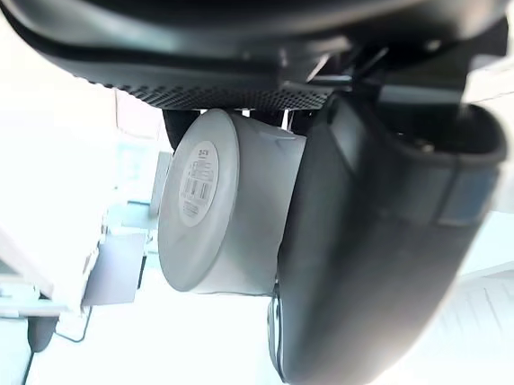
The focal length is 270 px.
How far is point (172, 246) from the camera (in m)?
0.103
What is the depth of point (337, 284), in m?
0.052
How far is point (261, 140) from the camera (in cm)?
8.6
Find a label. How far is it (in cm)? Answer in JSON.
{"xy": [199, 179], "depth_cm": 9.4}
